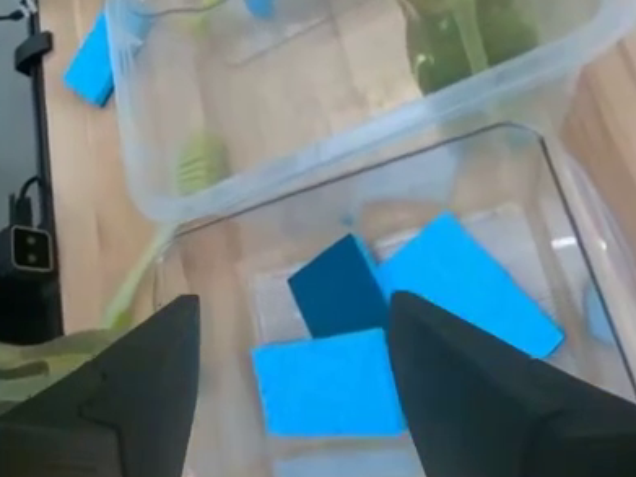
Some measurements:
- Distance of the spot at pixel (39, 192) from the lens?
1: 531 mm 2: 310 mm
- 1
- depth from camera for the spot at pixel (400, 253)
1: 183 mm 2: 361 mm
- 2
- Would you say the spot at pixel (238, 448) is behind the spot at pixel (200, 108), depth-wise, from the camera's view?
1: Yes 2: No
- 2
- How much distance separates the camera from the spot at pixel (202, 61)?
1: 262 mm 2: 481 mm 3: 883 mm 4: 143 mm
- 2
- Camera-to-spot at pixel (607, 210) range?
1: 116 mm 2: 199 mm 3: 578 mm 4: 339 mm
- 4
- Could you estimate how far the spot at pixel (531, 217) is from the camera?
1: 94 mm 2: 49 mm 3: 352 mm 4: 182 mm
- 3
